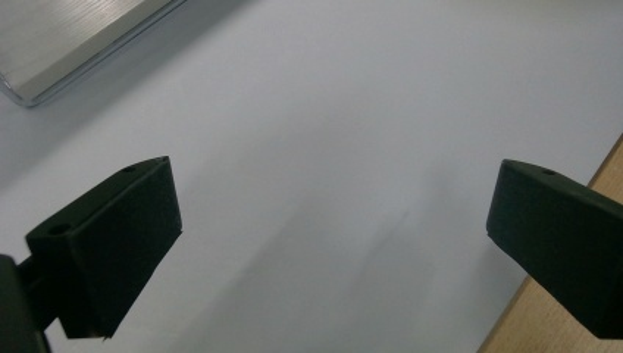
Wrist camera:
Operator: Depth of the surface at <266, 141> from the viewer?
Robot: 15.5 cm
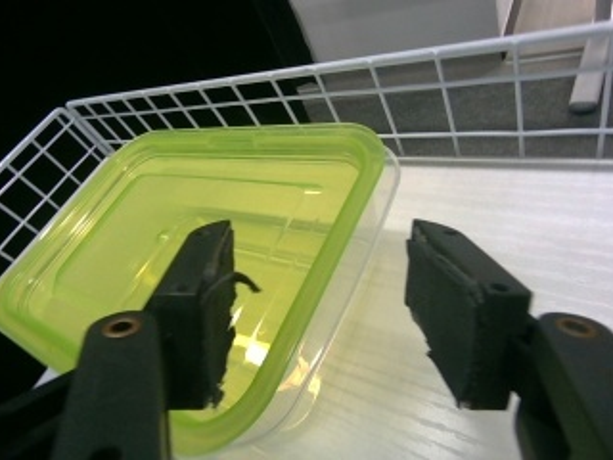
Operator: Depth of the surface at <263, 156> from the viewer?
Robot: 17.1 cm
